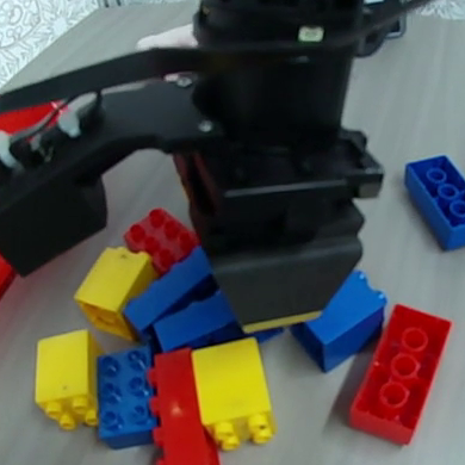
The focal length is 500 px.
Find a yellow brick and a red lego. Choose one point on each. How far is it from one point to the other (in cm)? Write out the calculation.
Yellow brick: pixel (230, 373), depth ≈ 23.0 cm
Red lego: pixel (392, 394), depth ≈ 22.9 cm
Difference in the image plane ≈ 7.7 cm
Depth difference = 23.0 − 22.9 = 0.1 cm
Distance = √(difference in the image plane² + depth difference²) = √(7.7² + 0.1²) = 7.7 cm
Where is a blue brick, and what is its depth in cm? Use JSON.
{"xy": [445, 200], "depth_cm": 29.4}
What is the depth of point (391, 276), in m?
0.290
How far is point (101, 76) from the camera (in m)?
0.137
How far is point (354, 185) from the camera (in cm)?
16.4
